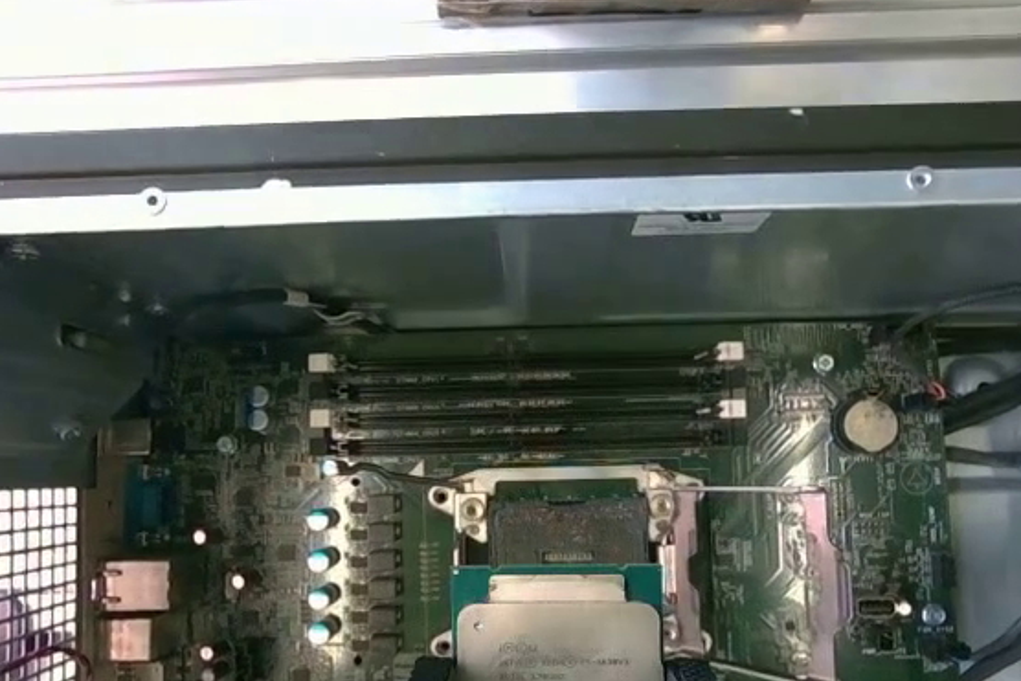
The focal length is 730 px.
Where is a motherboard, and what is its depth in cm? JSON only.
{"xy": [316, 489], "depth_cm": 27.5}
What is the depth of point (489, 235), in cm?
17.5
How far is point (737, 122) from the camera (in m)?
0.13
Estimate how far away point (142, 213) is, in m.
0.13
